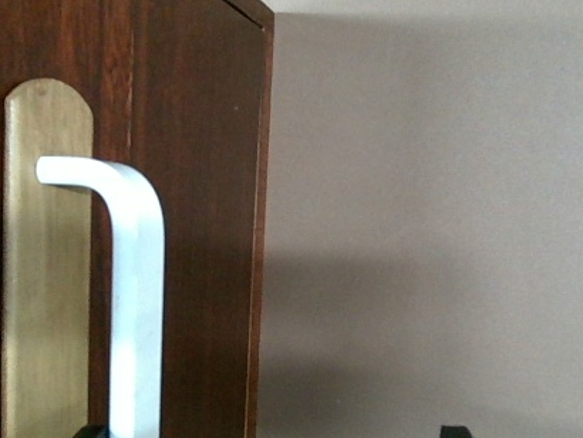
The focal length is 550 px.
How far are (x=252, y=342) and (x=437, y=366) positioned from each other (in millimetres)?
94

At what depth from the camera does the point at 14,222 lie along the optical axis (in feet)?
0.480

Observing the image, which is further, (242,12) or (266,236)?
(266,236)

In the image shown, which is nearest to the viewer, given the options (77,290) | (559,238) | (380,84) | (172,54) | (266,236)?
(77,290)

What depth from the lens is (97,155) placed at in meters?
0.175

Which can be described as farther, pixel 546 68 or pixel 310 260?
pixel 310 260

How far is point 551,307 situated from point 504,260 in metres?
0.029

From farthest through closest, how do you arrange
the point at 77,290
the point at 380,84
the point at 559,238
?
the point at 380,84, the point at 559,238, the point at 77,290

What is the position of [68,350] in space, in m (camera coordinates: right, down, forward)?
(-0.067, 0.040, 0.165)

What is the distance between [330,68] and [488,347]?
158mm

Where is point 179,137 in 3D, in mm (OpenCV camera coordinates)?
(-43, -31, 217)

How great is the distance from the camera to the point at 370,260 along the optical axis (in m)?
0.275

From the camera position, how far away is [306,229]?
28.9 cm

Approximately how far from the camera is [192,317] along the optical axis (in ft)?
0.755

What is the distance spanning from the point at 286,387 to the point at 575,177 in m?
0.177

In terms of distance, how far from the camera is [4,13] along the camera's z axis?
145 mm

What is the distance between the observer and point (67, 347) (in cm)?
16.5

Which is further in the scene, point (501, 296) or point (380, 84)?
point (380, 84)

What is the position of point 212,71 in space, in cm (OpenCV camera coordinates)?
(-3.3, -6.2, 23.7)

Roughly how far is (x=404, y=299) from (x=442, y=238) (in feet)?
0.116

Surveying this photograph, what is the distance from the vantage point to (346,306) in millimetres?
281

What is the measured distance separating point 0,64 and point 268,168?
0.165 meters

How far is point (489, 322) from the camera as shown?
0.253 metres
